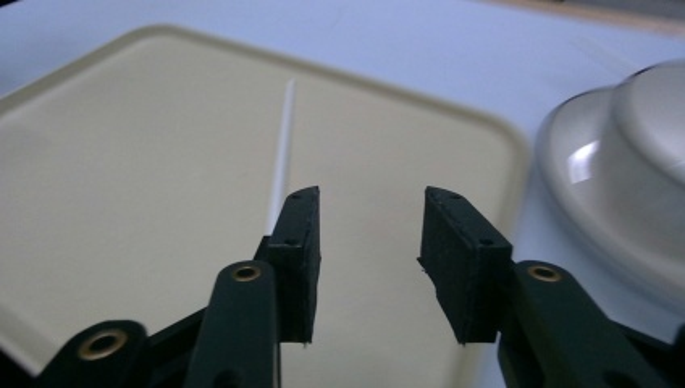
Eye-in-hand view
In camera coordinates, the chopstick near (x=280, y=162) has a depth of 23.9 cm.
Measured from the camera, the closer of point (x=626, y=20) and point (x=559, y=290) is point (x=559, y=290).
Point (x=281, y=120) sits 26.7 cm from the camera.
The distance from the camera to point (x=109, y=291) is 18.1 cm.
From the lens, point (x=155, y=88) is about 29.8 cm away.
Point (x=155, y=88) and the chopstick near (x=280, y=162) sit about 14.9 cm from each other.
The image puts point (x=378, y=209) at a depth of 21.2 cm.
